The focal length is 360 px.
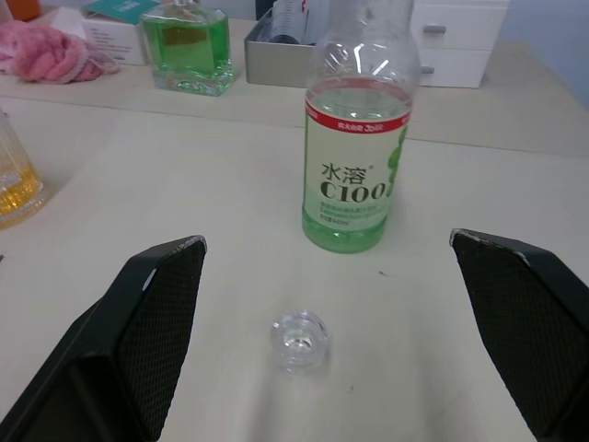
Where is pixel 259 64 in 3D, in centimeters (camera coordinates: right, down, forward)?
(-4.5, -19.1, 44.8)

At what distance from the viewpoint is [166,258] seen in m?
0.076

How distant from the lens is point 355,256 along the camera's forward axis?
244 millimetres

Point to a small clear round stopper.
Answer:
(301,338)

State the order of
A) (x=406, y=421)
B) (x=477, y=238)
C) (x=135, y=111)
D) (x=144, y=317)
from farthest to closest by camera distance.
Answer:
1. (x=135, y=111)
2. (x=406, y=421)
3. (x=477, y=238)
4. (x=144, y=317)

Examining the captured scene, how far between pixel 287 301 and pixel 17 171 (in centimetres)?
22.5

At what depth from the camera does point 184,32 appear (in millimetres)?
410

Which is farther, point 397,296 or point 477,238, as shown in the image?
point 397,296

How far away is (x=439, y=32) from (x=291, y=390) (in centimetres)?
43.3

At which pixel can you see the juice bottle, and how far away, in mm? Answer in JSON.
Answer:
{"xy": [354, 157], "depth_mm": 210}

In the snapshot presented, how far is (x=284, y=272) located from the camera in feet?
0.766

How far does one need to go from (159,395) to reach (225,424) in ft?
0.372

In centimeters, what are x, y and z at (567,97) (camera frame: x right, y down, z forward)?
(33.8, -15.0, 44.3)

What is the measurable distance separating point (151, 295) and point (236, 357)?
13.5cm

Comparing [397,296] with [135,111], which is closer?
[397,296]

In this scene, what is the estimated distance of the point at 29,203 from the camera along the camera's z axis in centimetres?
27.6

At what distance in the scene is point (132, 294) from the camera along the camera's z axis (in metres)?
0.065

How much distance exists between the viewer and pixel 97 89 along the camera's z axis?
0.450 metres

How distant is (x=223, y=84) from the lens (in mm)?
450
